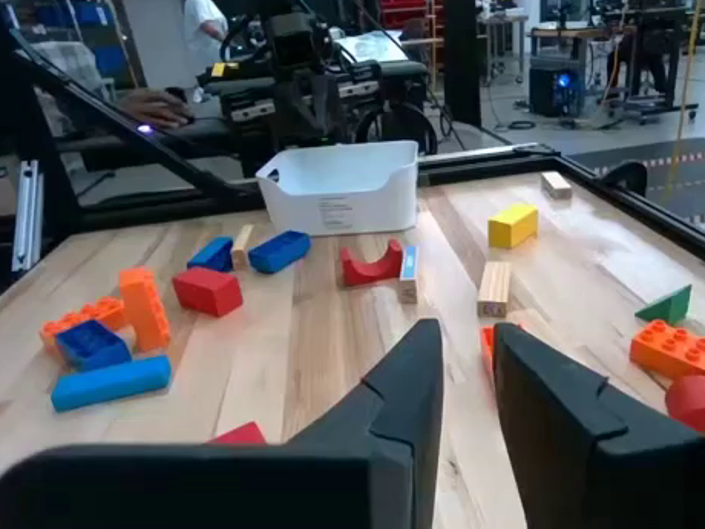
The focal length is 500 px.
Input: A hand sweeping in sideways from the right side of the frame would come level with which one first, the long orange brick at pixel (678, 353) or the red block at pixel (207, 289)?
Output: the long orange brick
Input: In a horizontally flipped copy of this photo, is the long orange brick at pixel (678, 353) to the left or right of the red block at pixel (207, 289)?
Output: left
